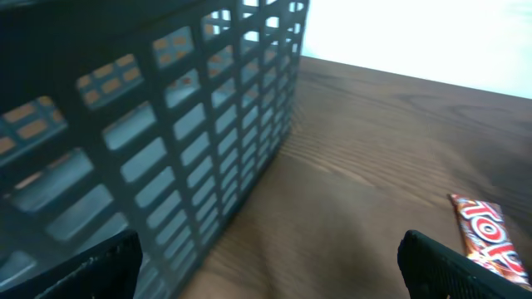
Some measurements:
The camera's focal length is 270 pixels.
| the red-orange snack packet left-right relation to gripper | Right. |
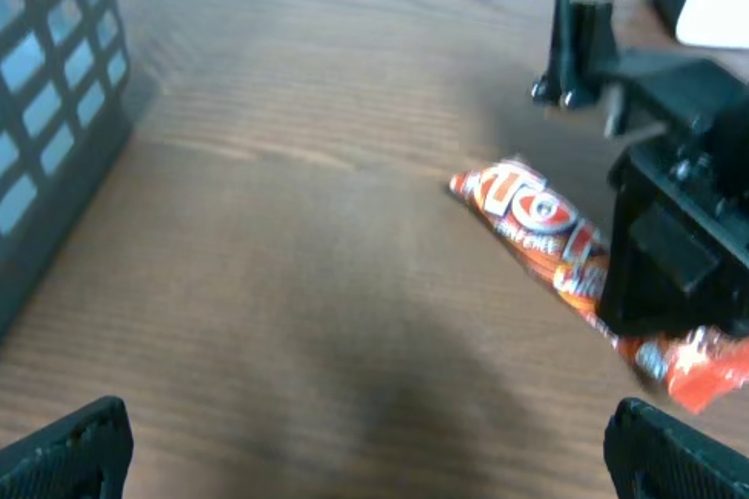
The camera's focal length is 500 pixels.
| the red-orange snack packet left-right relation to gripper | Right. |
